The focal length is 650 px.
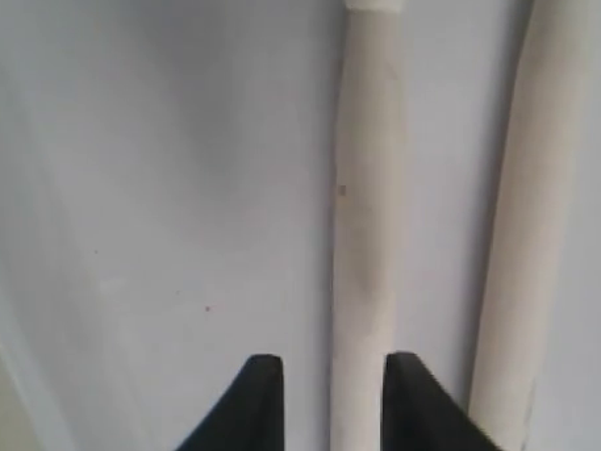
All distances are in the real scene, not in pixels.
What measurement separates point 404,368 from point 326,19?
0.071m

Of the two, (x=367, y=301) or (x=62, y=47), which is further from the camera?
(x=367, y=301)

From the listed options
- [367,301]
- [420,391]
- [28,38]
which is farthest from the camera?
[367,301]

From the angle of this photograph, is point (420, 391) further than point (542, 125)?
No

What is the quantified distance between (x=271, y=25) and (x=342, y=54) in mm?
15

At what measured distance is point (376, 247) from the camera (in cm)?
14.6

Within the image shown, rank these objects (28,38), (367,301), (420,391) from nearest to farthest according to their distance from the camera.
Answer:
(420,391), (28,38), (367,301)

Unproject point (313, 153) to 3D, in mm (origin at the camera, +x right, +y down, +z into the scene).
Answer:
(3, -16, 139)

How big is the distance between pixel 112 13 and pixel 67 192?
0.037 m

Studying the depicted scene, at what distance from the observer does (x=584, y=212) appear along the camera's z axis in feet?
0.485

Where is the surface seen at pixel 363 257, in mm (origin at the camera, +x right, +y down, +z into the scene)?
(14, 7, 146)

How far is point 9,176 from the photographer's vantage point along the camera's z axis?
0.445 ft

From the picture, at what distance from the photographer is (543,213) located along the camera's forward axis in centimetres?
14.7

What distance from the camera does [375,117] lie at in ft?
0.451

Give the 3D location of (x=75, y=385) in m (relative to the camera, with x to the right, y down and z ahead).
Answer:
(-0.050, 0.036, 0.149)

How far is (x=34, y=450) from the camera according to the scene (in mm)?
155

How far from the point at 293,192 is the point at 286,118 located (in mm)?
16

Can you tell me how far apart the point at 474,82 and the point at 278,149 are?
44 millimetres

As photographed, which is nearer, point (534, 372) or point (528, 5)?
point (528, 5)

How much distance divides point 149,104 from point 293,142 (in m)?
0.030

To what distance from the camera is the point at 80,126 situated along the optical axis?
0.440 feet

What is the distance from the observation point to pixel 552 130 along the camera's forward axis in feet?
0.465

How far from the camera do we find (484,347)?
155mm
